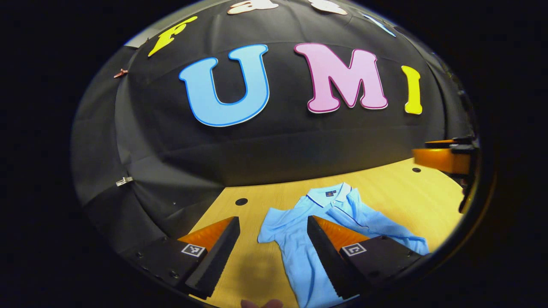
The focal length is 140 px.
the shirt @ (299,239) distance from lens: 30 centimeters
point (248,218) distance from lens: 41 centimeters
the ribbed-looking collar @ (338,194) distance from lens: 44 centimeters
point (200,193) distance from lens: 57 centimeters
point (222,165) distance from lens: 53 centimeters
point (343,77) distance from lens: 35 centimeters
